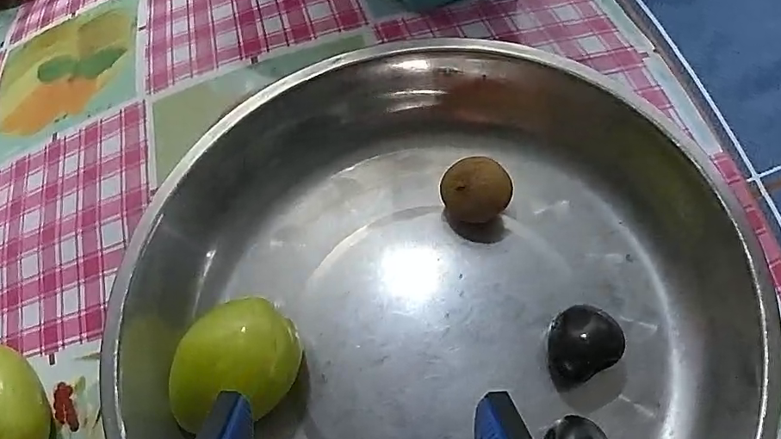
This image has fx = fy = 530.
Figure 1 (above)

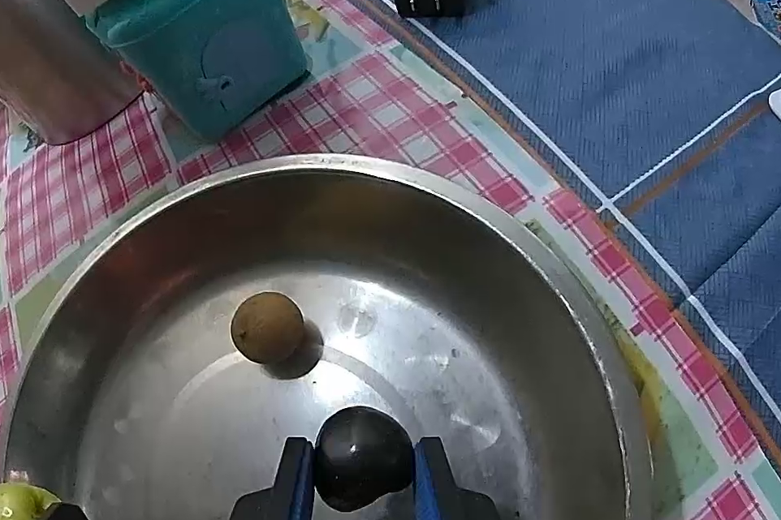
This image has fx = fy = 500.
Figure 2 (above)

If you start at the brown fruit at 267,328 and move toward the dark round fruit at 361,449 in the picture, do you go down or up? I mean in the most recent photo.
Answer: down
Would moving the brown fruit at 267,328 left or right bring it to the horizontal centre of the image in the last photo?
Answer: right
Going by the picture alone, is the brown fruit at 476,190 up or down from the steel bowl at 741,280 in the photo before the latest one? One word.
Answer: up
